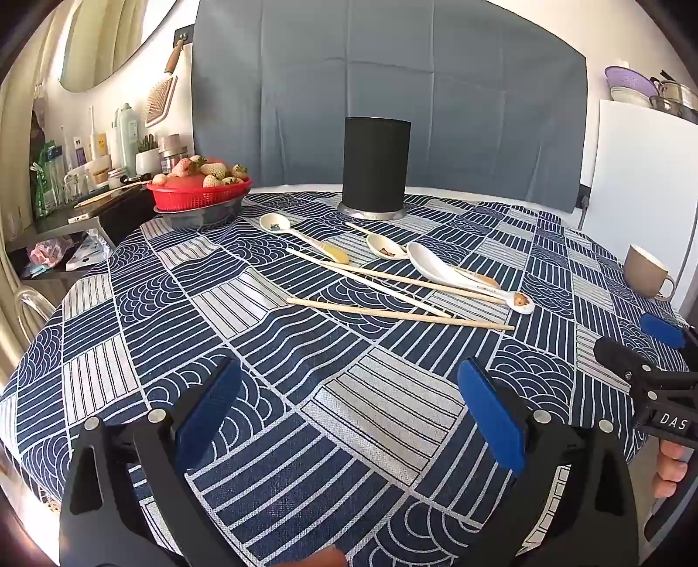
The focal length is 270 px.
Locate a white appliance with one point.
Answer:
(646,188)

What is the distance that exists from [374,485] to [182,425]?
3.50 inches

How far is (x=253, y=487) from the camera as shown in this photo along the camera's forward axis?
93 millimetres

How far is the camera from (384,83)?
19.10 inches

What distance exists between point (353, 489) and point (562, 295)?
30.4 centimetres

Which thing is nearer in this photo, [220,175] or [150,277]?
[150,277]

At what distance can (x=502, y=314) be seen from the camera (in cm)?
21.4

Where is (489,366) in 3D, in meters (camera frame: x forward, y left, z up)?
(0.162, -0.098, -0.057)

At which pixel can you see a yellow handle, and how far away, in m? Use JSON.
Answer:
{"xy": [333, 252], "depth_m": 0.284}

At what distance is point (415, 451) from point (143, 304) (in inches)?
9.91

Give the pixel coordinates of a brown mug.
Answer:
(646,271)

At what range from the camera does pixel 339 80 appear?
476mm

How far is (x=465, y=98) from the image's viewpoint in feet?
1.646

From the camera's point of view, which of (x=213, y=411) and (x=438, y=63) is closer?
(x=213, y=411)

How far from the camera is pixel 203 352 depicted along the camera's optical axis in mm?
164

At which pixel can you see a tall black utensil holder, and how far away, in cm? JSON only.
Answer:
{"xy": [376, 168], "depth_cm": 37.5}

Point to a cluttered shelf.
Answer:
(87, 175)

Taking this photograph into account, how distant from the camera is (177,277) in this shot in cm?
24.0

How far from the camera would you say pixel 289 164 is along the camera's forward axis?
0.579 m

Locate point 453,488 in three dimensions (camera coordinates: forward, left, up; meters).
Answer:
(0.094, -0.051, -0.098)

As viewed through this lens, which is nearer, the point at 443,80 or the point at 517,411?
the point at 517,411

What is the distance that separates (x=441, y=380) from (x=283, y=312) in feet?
0.414
